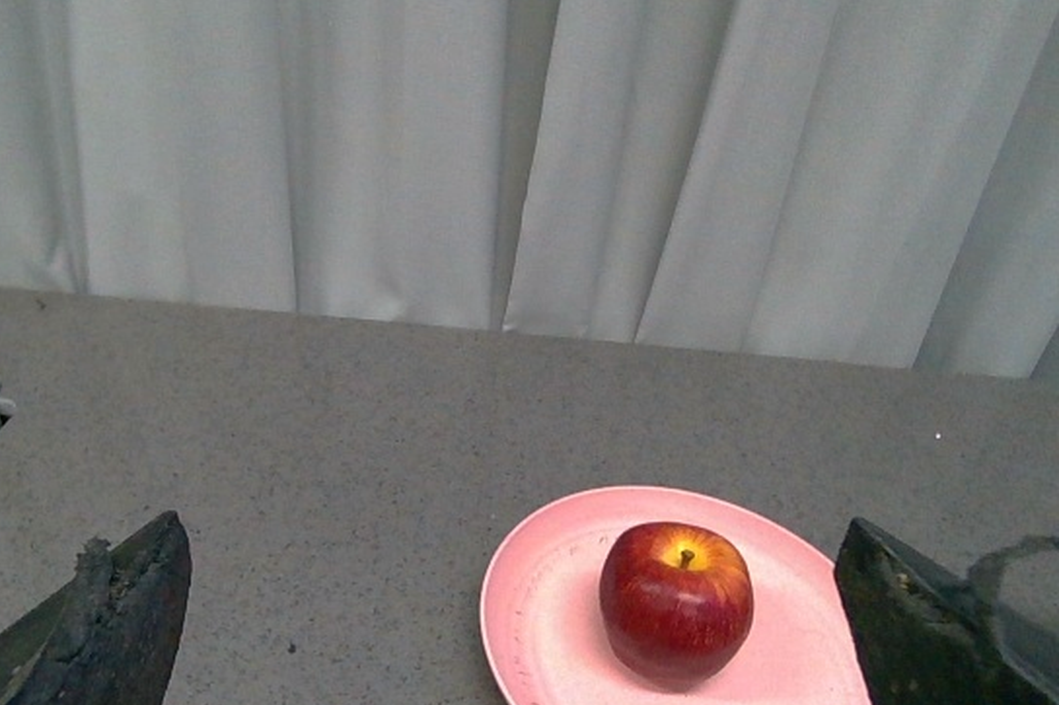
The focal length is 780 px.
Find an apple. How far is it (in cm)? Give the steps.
Pixel: (676, 583)
Edge pixels: (600, 605), (752, 605)
Apparent size = 752 - 600 = 152 px
Actual size: about 7.4 cm
Depth = focal length * actual size / apparent size = 780 * 7.4 / 152 = 38.0 cm
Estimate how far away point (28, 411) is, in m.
0.60
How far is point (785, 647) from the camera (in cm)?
43.5
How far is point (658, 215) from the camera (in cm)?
67.8
